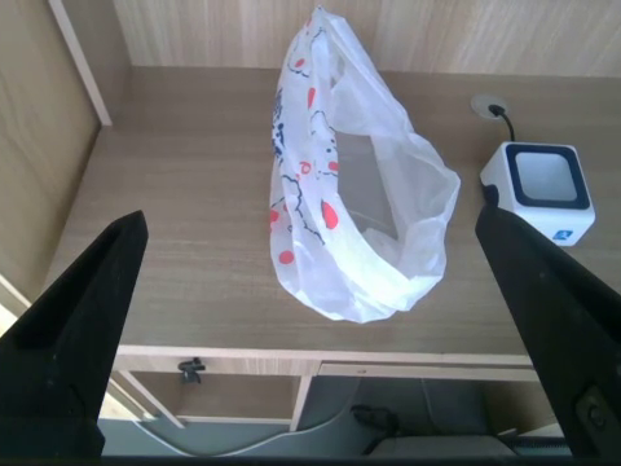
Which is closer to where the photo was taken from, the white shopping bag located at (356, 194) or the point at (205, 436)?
The white shopping bag located at (356, 194)
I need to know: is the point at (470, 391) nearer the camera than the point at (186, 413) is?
No
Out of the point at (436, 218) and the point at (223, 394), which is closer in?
The point at (436, 218)
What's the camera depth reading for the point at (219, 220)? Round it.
54 centimeters
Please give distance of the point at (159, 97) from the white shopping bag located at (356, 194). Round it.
35 centimeters
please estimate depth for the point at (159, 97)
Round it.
66 centimeters
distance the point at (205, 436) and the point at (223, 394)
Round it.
14 centimeters
